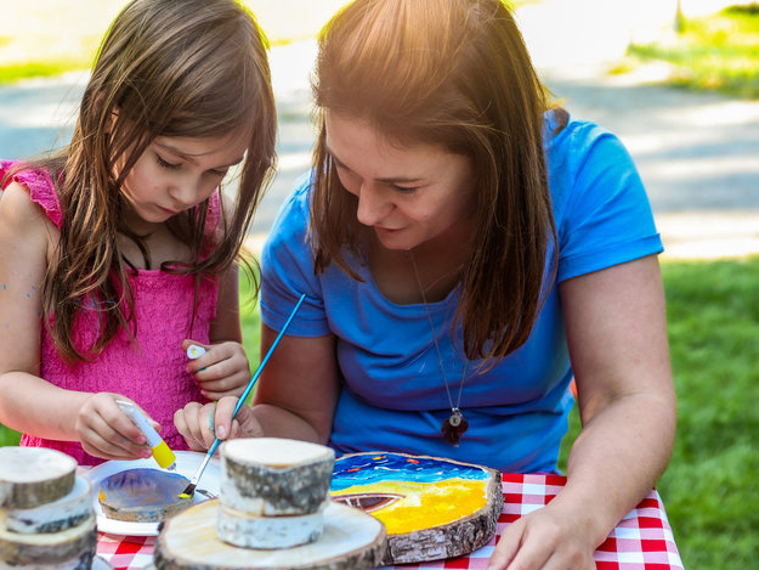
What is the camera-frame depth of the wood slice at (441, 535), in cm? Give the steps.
Opposite edges: (384, 563), (502, 483)
True span across the line of sight ≈ 15.9 cm
Span in pixels = √((502 − 384)² + (563 − 483)²) = 143 px
Focal length ≈ 1050 px
Distance from the camera = focal length × true span / span in pixels = 1050 × 15.9 / 143 = 116.7 cm
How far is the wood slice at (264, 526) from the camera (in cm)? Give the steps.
Opposite edges: (216, 525), (323, 532)
True span across the line of sight ≈ 9.6 cm
Span in pixels = √((323 − 216)² + (532 − 525)²) = 107 px
Distance from the camera = focal length × true span / span in pixels = 1050 × 9.6 / 107 = 94.2 cm
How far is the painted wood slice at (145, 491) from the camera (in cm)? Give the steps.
Opposite edges: (97, 498), (191, 494)
True span across the line of sight ≈ 11.9 cm
Span in pixels = √((191 − 97)² + (498 − 494)²) = 94 px
Distance from the camera = focal length × true span / span in pixels = 1050 × 11.9 / 94 = 132.9 cm
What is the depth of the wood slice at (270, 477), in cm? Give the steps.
Opposite edges: (222, 474), (332, 474)
True span across the line of sight ≈ 9.8 cm
Span in pixels = 332 − 222 = 110 px
Distance from the camera = focal length × true span / span in pixels = 1050 × 9.8 / 110 = 93.5 cm
